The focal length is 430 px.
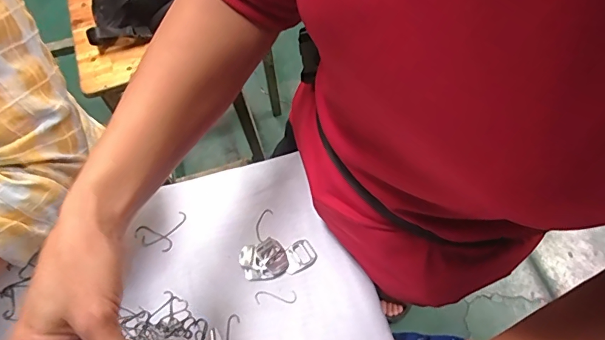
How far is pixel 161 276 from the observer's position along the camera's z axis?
47.3cm

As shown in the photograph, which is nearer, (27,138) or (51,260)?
(51,260)

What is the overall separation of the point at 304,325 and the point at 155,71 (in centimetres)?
29.4

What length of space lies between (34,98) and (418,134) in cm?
27.5

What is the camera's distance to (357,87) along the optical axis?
0.232 meters

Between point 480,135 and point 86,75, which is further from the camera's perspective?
point 86,75

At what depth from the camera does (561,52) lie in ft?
0.520

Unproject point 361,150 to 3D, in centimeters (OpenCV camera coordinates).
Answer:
(4.2, -1.4, 30.8)

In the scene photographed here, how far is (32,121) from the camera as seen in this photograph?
316 millimetres

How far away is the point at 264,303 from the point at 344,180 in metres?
0.175

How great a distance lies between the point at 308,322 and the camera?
1.483 feet

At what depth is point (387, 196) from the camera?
32.5cm

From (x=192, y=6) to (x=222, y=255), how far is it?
0.899ft

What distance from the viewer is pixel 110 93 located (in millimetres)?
845

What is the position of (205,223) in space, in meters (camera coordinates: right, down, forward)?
(-0.112, 0.062, 0.502)

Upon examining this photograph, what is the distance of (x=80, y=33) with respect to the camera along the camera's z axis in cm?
85.8

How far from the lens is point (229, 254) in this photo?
1.589ft

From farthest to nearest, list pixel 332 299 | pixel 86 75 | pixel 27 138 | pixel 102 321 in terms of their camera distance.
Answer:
pixel 86 75 > pixel 332 299 > pixel 27 138 > pixel 102 321

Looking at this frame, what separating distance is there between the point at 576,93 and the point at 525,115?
0.020 meters

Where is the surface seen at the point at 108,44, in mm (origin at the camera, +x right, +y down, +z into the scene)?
(-378, -246, 843)

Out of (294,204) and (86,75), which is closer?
(294,204)

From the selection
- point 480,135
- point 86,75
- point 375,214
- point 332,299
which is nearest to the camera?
point 480,135

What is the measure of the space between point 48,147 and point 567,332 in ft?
1.230
